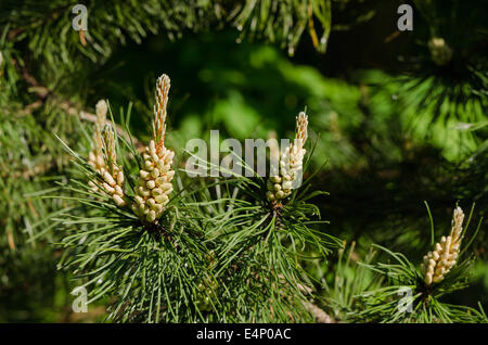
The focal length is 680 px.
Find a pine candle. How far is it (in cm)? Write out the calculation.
Position in the image: (289, 163)
Edges: (274, 202), (306, 115)
Apparent size = √((306 - 274)² + (202 - 115)²) = 93 px
True size ≈ 5.2 cm
Distance from the camera = focal length × true size / apparent size = 680 × 5.2 / 93 = 38.0 cm
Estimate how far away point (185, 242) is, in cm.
40.2
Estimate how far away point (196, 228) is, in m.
0.40
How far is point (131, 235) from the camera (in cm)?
39.7
